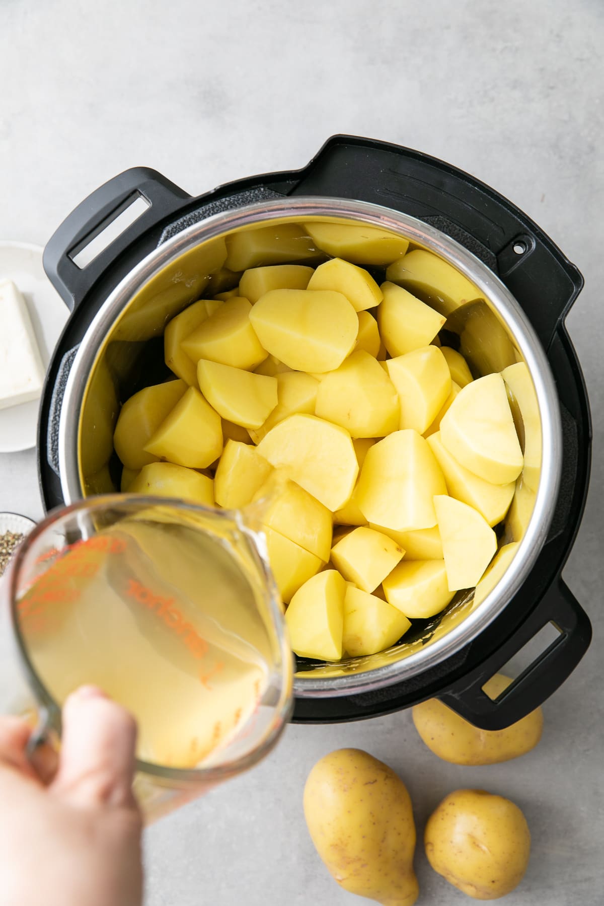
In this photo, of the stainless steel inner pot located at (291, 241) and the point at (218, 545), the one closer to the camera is the point at (218, 545).
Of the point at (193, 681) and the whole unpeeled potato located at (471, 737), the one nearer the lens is the point at (193, 681).
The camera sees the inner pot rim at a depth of 46.9 cm.
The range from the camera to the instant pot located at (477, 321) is 51.3 cm.
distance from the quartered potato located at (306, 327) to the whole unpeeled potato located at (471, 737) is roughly 26.0 cm
